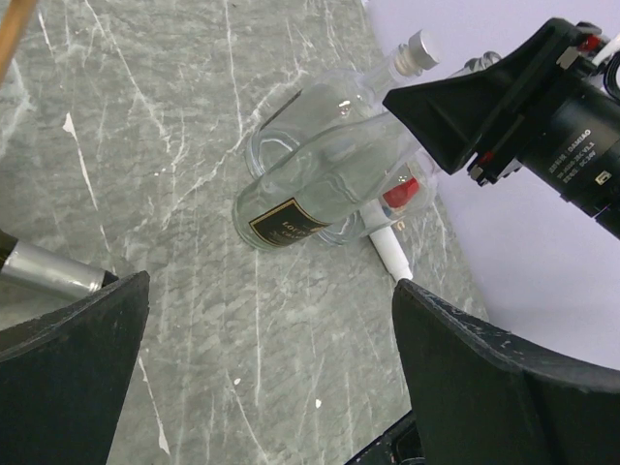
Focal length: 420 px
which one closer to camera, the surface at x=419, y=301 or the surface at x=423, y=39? the surface at x=419, y=301
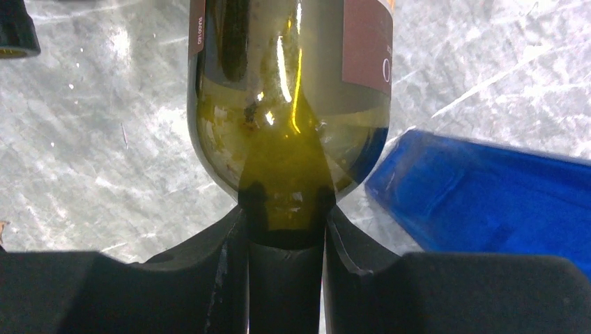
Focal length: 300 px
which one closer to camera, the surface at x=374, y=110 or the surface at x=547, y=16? the surface at x=374, y=110
